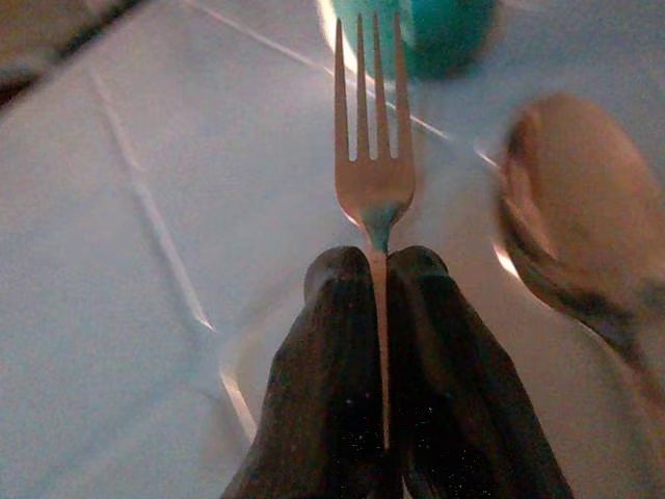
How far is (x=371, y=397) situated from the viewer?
0.200ft

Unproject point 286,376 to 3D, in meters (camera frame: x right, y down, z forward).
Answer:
(-0.007, 0.020, 0.063)

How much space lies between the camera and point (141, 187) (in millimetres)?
182

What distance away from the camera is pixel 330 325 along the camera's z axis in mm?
67

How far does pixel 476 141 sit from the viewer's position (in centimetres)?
13.4

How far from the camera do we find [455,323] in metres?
0.07

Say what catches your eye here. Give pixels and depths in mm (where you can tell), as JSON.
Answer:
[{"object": "spoon", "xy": [566, 225]}, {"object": "fork", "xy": [373, 156], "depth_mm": 119}]

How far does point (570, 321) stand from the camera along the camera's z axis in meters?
0.09

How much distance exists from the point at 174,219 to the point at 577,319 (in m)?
0.14

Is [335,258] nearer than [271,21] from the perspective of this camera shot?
Yes

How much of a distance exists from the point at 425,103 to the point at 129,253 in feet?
0.41

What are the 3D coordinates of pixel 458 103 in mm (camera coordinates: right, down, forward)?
(45, -50, 150)

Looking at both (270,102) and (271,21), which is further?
(271,21)

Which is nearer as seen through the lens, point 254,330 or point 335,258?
point 335,258

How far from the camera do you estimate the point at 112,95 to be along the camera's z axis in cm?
26.1

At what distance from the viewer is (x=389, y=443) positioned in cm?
6.9

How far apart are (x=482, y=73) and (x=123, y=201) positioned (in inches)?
6.08

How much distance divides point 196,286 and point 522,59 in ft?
0.46
